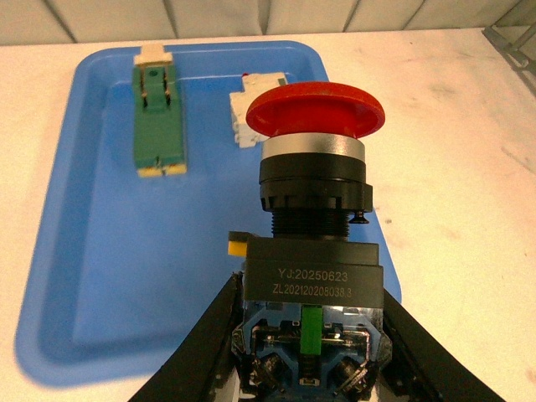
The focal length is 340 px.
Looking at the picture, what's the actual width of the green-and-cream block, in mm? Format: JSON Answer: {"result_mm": 41}
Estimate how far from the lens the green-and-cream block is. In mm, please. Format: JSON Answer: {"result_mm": 305}
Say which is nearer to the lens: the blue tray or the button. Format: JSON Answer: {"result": "button"}
